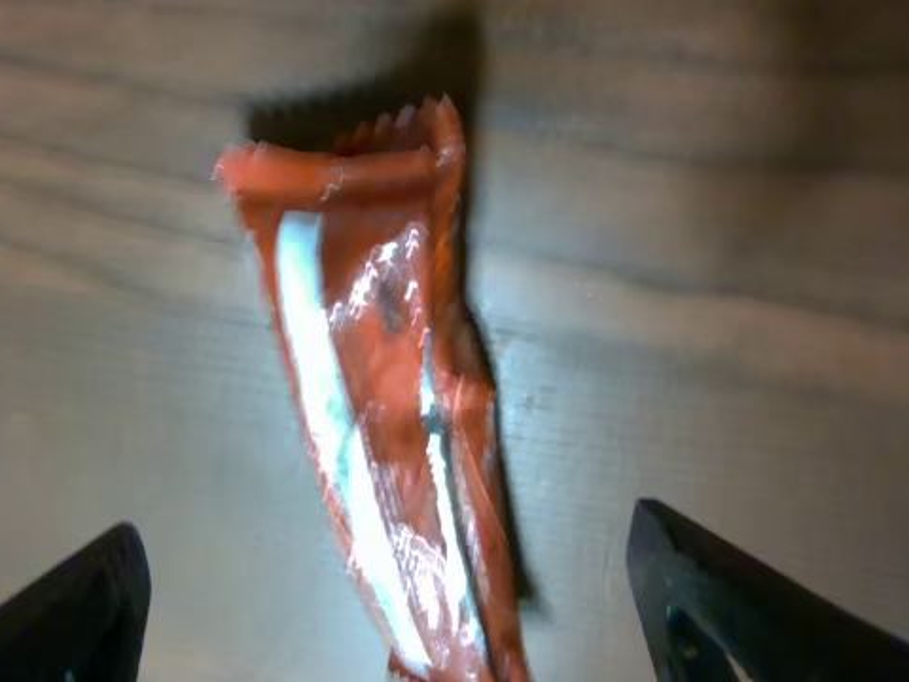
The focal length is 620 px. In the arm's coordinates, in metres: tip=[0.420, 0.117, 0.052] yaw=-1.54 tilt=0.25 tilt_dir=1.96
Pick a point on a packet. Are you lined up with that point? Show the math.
Packet: at (347, 211)
Going straight down, the gripper lands at: (419, 399)
Offset right in the image ≈ -0.015 m
Offset up in the image ≈ 0.042 m
Image right, in the arm's axes = (cos(yaw), sin(yaw)) = (cos(-1.54), sin(-1.54)) = (0.031, -1.000)
Image up, in the arm's axes = (-sin(yaw), cos(yaw)) = (1.000, 0.031)
Move = offset right · image right + offset up · image up = -0.015 · (0.031, -1.000) + 0.042 · (1.000, 0.031) = (0.042, 0.016) m
Target = tip + move = (0.420, 0.117) + (0.042, 0.016) = (0.462, 0.133) m
Length of the move = √(0.042² + 0.016²) = 0.045 m
Lined up (within 0.02 m)? 0.045 ≥ 0.02, so no
